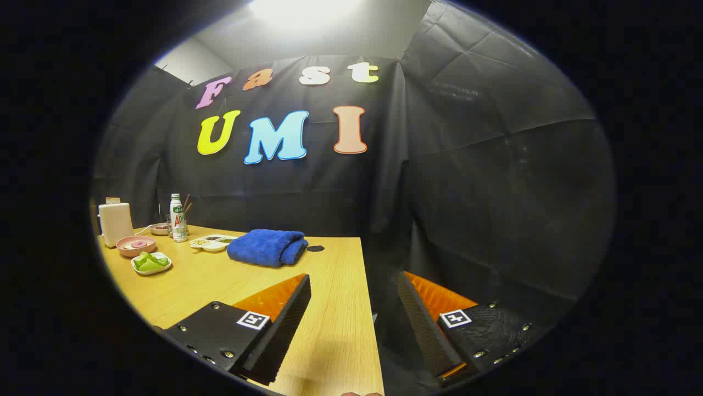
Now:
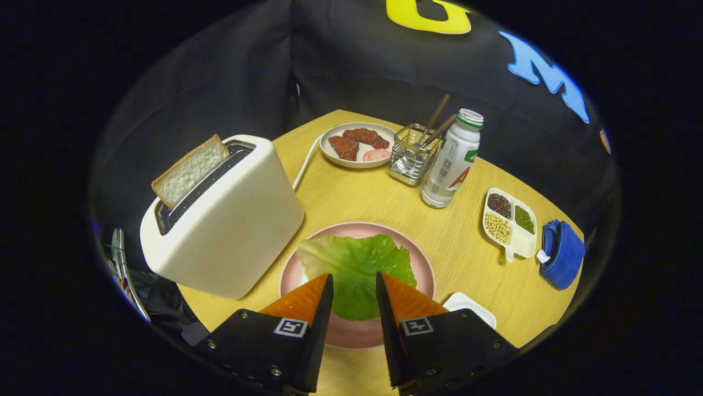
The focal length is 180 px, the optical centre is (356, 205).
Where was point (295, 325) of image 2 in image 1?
on the gripper
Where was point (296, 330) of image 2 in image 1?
on the gripper
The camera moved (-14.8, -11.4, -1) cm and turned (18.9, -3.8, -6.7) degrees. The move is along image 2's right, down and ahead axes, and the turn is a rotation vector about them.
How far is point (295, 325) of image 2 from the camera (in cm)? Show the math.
Same point in image 1: it moves with the camera, so can't triangulate
Estimated depth ≈ 6.3 cm
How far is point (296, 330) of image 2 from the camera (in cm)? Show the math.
Same point in image 1: it moves with the camera, so can't triangulate
Estimated depth ≈ 5.8 cm
